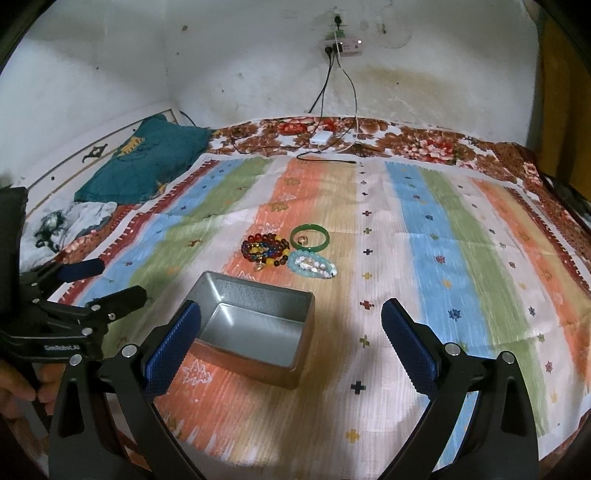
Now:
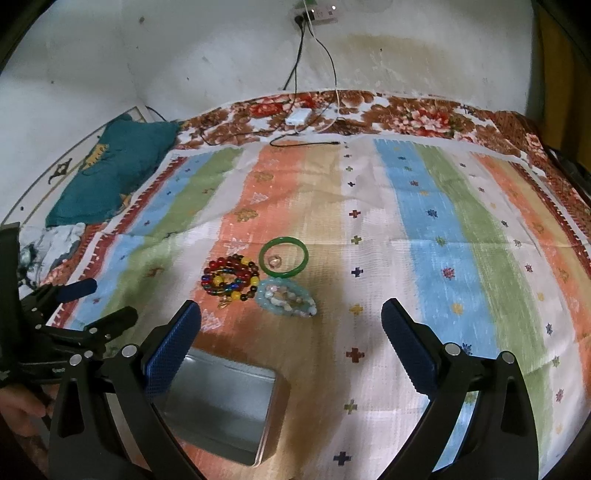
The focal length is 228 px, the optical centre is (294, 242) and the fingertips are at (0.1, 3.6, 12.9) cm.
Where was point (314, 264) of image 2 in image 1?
[333, 244]
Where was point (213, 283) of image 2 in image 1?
[250, 252]
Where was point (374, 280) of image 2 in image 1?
[380, 257]
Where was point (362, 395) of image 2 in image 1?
[373, 333]
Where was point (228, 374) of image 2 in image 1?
[261, 316]
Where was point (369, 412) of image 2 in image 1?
[379, 348]
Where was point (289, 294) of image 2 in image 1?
[314, 262]
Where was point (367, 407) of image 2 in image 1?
[378, 343]
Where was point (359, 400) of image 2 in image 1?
[371, 337]
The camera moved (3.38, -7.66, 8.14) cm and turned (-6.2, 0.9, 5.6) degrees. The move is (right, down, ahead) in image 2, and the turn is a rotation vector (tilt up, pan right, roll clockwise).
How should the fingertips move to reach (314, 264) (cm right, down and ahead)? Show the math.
In image 1: (333, 244)
Lens distortion: small
Without the rotation = (333, 244) rotated by (6.2, -0.9, -5.6) degrees = (328, 216)
Disparity in y = 216 - 264 = -48 px
Pixels from centre = 216 - 242 = -26 px
Depth = (focal length * move down - pixels from centre * move ahead) / disparity = (228 * (-7.66) - (-26) * 8.14) / (-48) = (-1746.48 - (-211.64)) / (-48) = -1534.84 / (-48) = 32.0 cm
Right of the camera = (x - centre x) * depth / focal length = (314 - 294) * 32.0 / 228 = 2.8 cm
Down from the camera = (y - centre y) * depth / focal length = (264 - 242) * 32.0 / 228 = 3.1 cm
From the fingertips = (right, down, depth) - fingertips = (2.8, 3.1, 32.0) - (0.1, 3.6, 12.9) = (2.7, -0.5, 19.1) cm
Between the fingers? no
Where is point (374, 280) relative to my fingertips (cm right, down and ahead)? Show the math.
In image 1: (380, 257)
Lens distortion: small
Without the rotation = (380, 257) rotated by (6.2, -0.9, -5.6) degrees = (376, 224)
Disparity in y = 224 - 280 = -56 px
Pixels from centre = 224 - 242 = -18 px
Depth = (focal length * move down - pixels from centre * move ahead) / disparity = (228 * (-7.66) - (-18) * 8.14) / (-56) = (-1746.48 - (-146.52)) / (-56) = -1599.96 / (-56) = 28.6 cm
Right of the camera: about 10.6 cm
Down from the camera: about 5.1 cm
From the fingertips = (right, down, depth) - fingertips = (10.6, 5.1, 28.6) - (0.1, 3.6, 12.9) = (10.5, 1.5, 15.7) cm
Between the fingers? no
